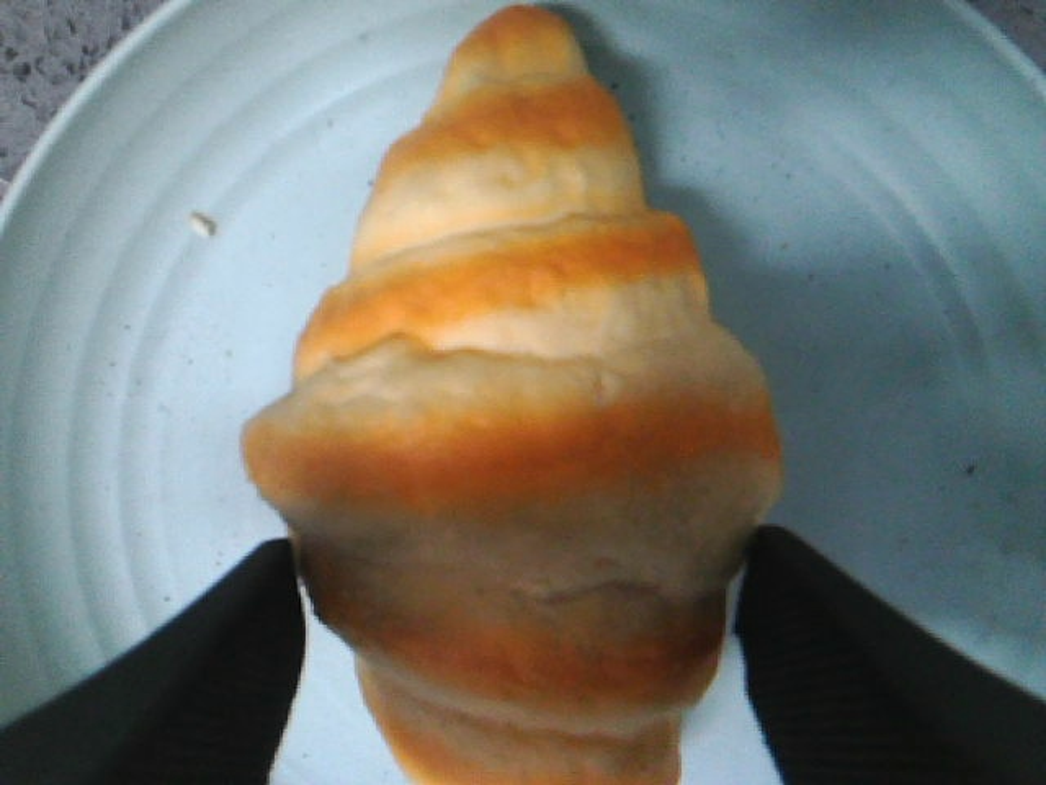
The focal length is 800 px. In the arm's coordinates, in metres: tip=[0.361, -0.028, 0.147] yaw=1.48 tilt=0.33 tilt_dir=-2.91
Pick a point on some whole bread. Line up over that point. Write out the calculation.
Whole bread: at (517, 458)
Going straight down, the gripper lands at: (533, 592)
Gap right in the image ≈ 0.000 m
Gap up in the image ≈ 0.022 m
Image right, in the arm's axes = (cos(yaw), sin(yaw)) = (cos(1.48), sin(1.48)) = (0.091, 0.996)
Image up, in the arm's axes = (-sin(yaw), cos(yaw)) = (-0.996, 0.091)
Move = gap right · image right + gap up · image up = 0.000 · (0.091, 0.996) + 0.022 · (-0.996, 0.091) = (-0.022, 0.002) m
Target = tip + move = (0.361, -0.028) + (-0.022, 0.002) = (0.339, -0.026) m
Distance to move = √((-0.022)² + 0.002²) = 0.022 m
Lined up already (within 0.02 m)? 0.022 ≥ 0.02, so no
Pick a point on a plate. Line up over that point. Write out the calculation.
Plate: at (847, 151)
Going straight down, the gripper lands at: (533, 592)
Gap right in the image ≈ 0.055 m
Gap up in the image ≈ 0.068 m
Image right, in the arm's axes = (cos(yaw), sin(yaw)) = (cos(1.48), sin(1.48)) = (0.091, 0.996)
Image up, in the arm's axes = (-sin(yaw), cos(yaw)) = (-0.996, 0.091)
Move = gap right · image right + gap up · image up = 0.055 · (0.091, 0.996) + 0.068 · (-0.996, 0.091) = (-0.063, 0.061) m
Target = tip + move = (0.361, -0.028) + (-0.063, 0.061) = (0.298, 0.033) m
Distance to move = √((-0.063)² + 0.061²) = 0.088 m
Lined up already (within 0.02 m)? 0.088 ≥ 0.02, so no
